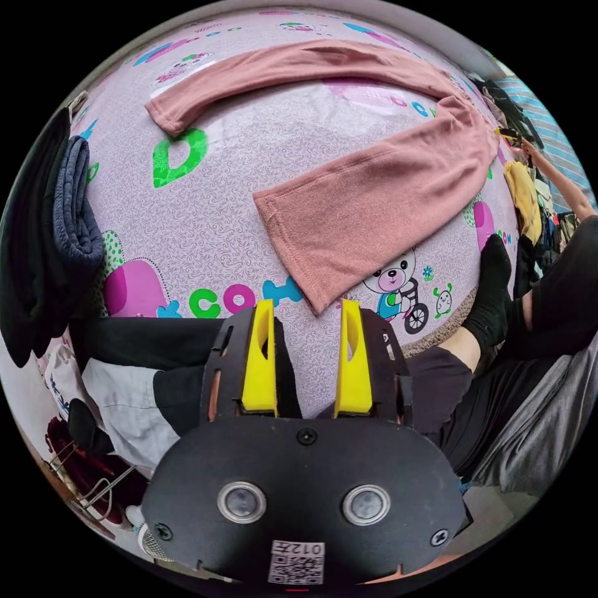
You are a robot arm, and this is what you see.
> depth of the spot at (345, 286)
I'd estimate 22.4 centimetres.
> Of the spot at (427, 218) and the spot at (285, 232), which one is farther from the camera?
The spot at (427, 218) is further.
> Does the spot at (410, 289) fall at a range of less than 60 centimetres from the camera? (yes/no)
Yes.
